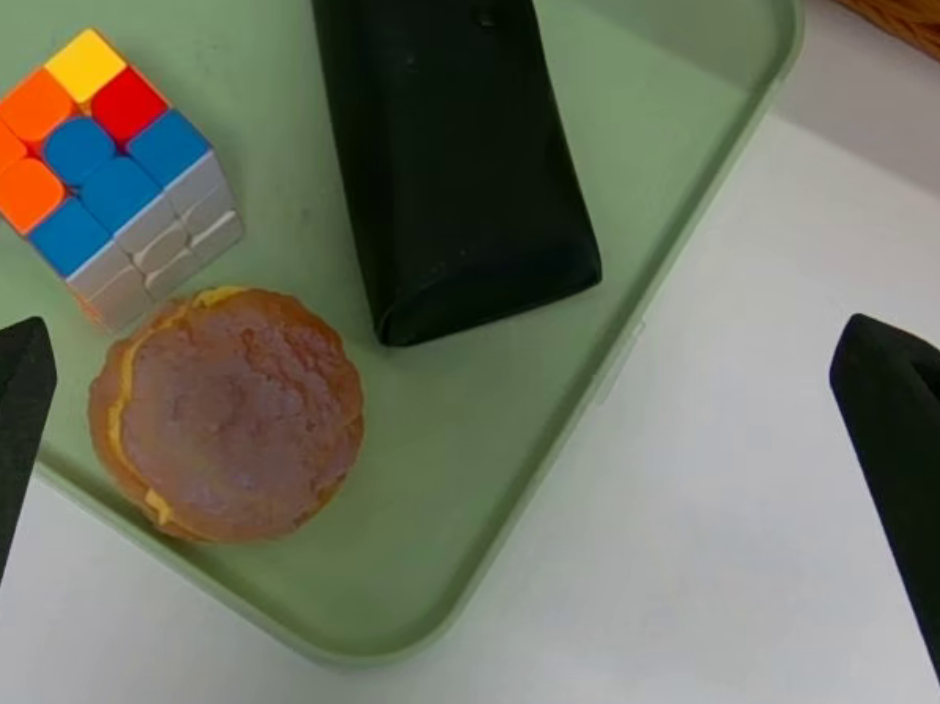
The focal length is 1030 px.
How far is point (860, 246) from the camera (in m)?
0.323
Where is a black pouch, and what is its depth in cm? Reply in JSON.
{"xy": [473, 227], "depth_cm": 29.3}
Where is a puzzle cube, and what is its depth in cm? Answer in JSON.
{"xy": [87, 161], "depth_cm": 28.4}
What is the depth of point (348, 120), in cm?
30.9
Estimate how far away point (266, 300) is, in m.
0.280
